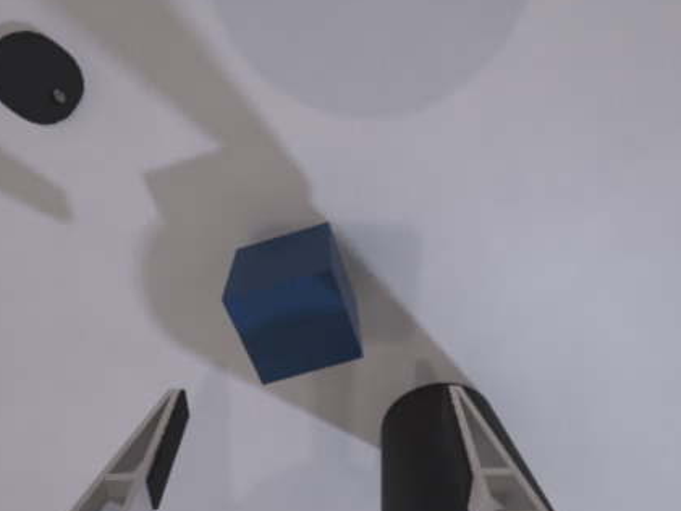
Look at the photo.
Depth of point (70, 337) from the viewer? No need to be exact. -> 0.19 meters
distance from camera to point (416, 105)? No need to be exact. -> 0.16 meters
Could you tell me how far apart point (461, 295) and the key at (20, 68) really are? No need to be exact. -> 0.15 meters
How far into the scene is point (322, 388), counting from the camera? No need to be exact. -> 0.20 meters
